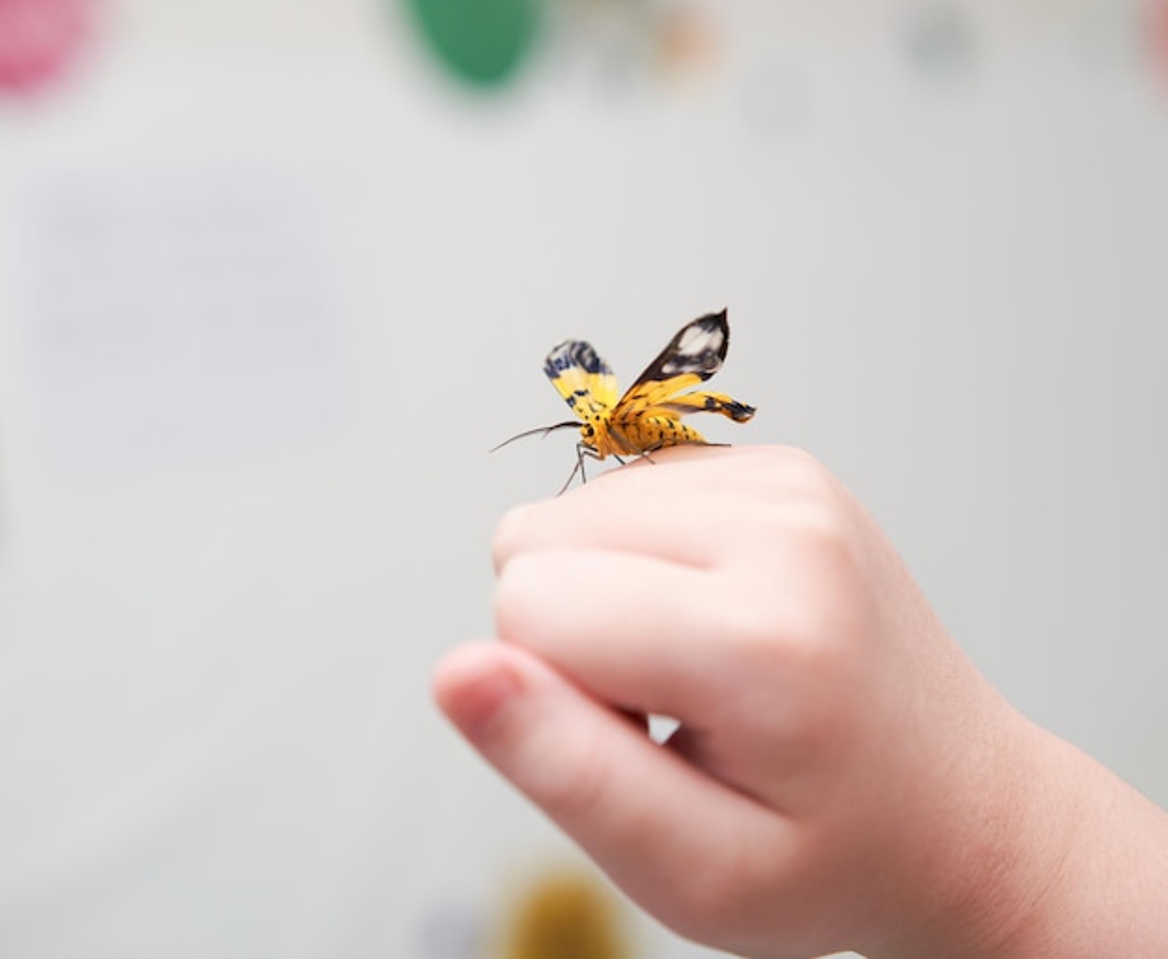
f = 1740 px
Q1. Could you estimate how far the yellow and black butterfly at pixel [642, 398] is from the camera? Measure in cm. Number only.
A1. 24.3

